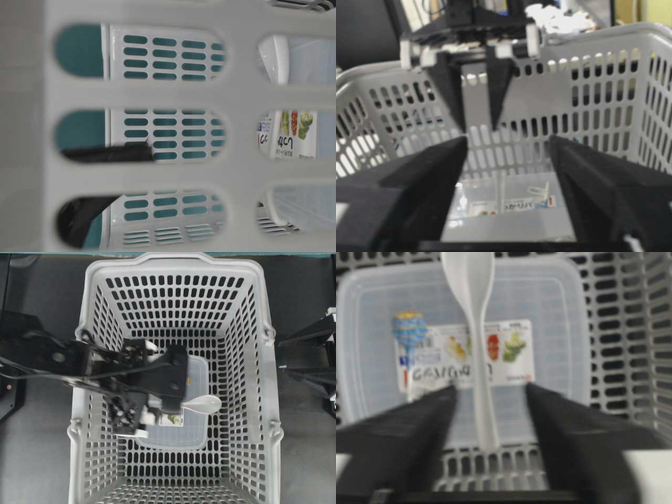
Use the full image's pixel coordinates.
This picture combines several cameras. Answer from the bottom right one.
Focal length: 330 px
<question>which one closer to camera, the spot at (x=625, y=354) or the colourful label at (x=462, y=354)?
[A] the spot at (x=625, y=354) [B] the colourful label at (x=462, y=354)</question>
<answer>B</answer>
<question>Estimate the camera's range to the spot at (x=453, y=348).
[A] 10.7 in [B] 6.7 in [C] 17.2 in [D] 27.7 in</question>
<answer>A</answer>
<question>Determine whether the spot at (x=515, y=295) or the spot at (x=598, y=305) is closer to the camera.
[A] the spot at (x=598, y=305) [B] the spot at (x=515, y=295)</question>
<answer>B</answer>
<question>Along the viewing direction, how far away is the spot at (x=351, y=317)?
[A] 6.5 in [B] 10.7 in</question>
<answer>B</answer>
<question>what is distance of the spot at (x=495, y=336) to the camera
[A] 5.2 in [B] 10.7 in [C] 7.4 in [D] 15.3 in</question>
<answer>B</answer>
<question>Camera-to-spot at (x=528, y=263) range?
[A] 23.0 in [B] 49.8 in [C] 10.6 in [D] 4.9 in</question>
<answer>C</answer>
